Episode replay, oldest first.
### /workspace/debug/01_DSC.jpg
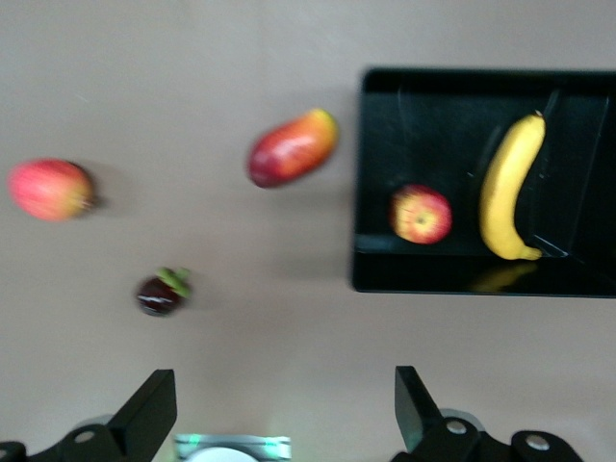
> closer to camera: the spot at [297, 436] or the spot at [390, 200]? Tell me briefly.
The spot at [390, 200], it seems.
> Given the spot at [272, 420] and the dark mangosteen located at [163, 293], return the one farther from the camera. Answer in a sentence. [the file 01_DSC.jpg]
The spot at [272, 420] is farther.
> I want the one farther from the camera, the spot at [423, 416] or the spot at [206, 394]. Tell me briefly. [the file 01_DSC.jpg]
The spot at [206, 394].
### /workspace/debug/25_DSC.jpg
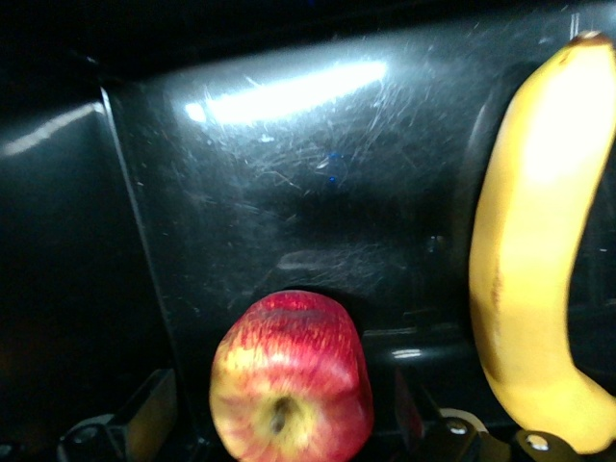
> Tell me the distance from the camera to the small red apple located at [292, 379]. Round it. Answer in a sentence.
It's roughly 0.14m from the lens.
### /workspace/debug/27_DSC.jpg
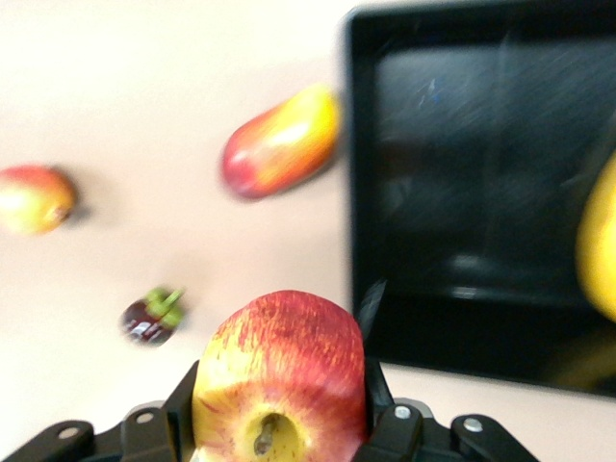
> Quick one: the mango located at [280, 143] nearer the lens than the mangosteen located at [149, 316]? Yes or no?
yes
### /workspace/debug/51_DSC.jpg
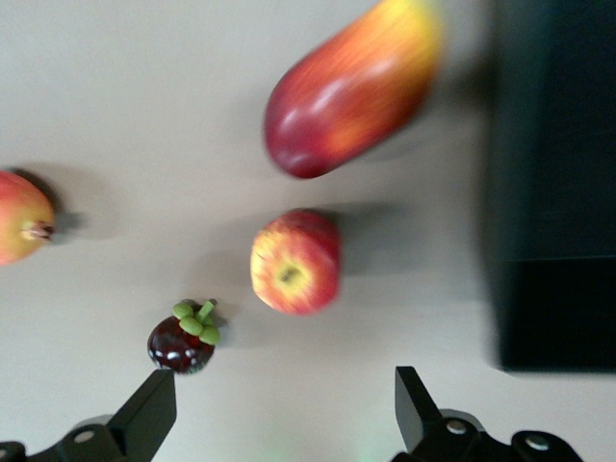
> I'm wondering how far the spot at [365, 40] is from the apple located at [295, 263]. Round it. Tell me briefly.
Roughly 0.14m in a straight line.
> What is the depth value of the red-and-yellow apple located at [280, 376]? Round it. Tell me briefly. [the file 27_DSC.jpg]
Roughly 0.13m.
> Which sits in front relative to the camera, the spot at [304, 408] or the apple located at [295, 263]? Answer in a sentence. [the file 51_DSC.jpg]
I'd say the apple located at [295, 263].
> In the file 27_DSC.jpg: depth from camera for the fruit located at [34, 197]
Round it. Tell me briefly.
Estimated at 0.39m.
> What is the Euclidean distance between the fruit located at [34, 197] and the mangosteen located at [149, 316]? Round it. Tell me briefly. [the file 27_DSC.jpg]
Just about 0.17m.
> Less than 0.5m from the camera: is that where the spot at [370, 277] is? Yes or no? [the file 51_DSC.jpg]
yes
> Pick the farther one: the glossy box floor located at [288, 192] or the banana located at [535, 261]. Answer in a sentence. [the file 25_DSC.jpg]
The glossy box floor is further.
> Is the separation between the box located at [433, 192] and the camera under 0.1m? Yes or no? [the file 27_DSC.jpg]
no
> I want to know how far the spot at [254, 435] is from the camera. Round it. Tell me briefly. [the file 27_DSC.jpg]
0.13m or so.
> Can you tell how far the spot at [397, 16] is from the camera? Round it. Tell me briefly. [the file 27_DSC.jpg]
Close to 0.22m.
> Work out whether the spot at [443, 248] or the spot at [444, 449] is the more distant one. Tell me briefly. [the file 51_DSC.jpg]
Probably the spot at [443, 248].
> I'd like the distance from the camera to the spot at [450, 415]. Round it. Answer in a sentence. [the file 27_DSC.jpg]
The spot at [450, 415] sits about 0.41m away.
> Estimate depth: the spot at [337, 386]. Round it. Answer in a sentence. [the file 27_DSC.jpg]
It's 0.13m away.
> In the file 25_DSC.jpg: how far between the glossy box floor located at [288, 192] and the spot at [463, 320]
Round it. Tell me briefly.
roughly 0.11m
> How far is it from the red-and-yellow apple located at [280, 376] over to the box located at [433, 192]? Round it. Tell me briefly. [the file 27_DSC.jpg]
About 0.24m apart.
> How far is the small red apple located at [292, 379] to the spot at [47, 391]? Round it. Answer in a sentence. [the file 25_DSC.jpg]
It's about 0.09m.
